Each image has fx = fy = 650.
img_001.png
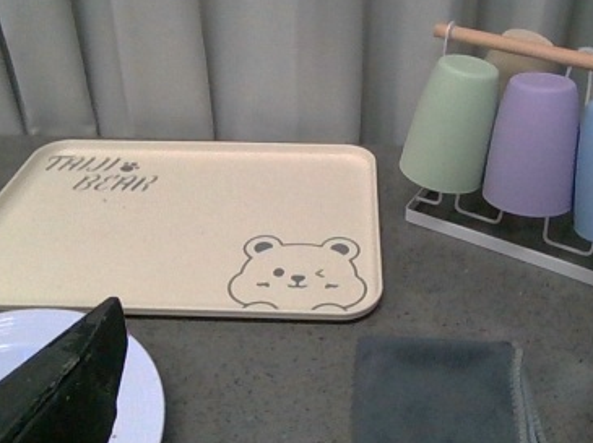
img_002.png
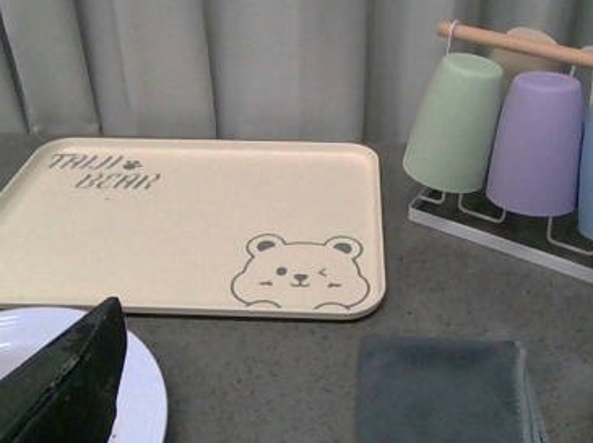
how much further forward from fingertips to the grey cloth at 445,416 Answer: 8.4 in
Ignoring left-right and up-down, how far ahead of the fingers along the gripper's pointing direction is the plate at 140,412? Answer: 7.8 in
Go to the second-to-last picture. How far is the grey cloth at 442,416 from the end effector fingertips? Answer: 14.4 in
